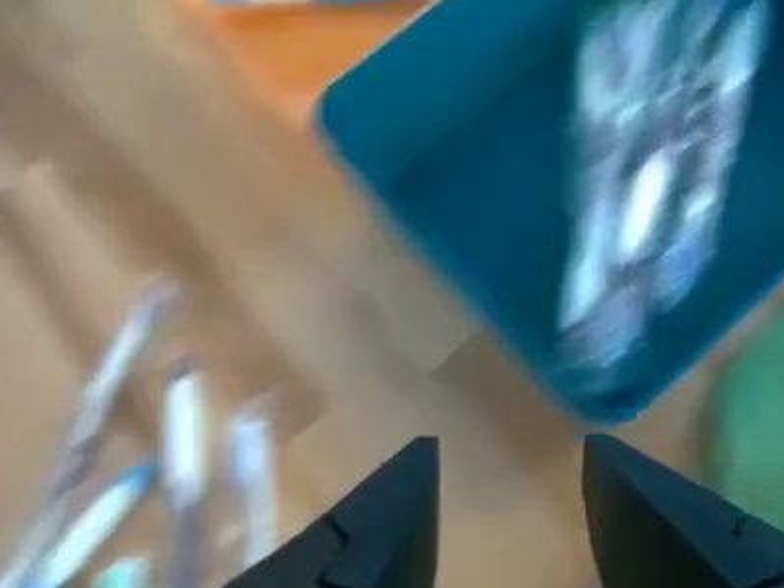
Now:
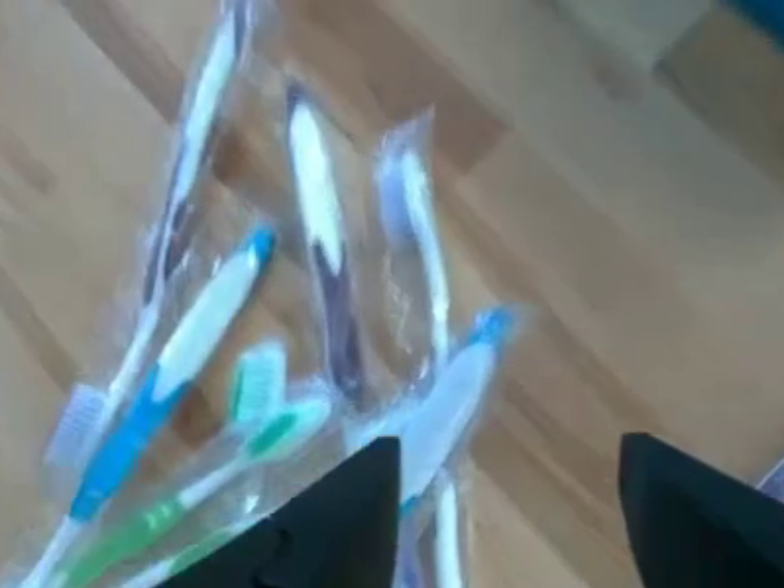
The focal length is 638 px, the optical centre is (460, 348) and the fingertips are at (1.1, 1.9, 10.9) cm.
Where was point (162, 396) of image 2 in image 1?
out of view
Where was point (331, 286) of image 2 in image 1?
[186, 510]
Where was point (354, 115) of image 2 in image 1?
[221, 388]
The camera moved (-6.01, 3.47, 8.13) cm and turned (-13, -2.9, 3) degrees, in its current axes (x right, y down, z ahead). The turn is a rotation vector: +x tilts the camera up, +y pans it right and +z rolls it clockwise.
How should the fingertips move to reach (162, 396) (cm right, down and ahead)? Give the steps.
In image 1: out of view, so can't triangulate
Depth by eye ≈ 21.2 cm
Right of the camera = (x - centre x) * depth / focal length = (162 - 460) * 21.2 / 638 = -9.9 cm
Down from the camera = (y - centre y) * depth / focal length = (396 - 348) * 21.2 / 638 = 1.6 cm
Offset = (right, down, depth) - fingertips = (-9.9, 1.6, 21.2) - (1.1, 1.9, 10.9) = (-11.0, -0.3, 10.3) cm
Between the fingers? no
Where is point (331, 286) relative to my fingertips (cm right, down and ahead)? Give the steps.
In image 1: (186, 510)
Lens distortion: small
With the camera's turn undone = (186, 510) rotated by (13, 2.9, -3) degrees = (236, 373)
Parallax in x = 236 - 331 = -95 px
Pixels from centre = 236 - 460 = -224 px
Depth = (focal length * move right - pixels from centre * move ahead) / parallax = (638 * (-6.01) - (-224) * 8.13) / (-95) = (-3834.38 - (-1821.12)) / (-95) = -2013.26 / (-95) = 21.2 cm
Right of the camera = (x - centre x) * depth / focal length = (331 - 460) * 21.2 / 638 = -4.3 cm
Down from the camera = (y - centre y) * depth / focal length = (286 - 348) * 21.2 / 638 = -2.1 cm
Offset = (right, down, depth) - fingertips = (-4.3, -2.1, 21.2) - (1.1, 1.9, 10.9) = (-5.4, -4.0, 10.3) cm
Between the fingers? no
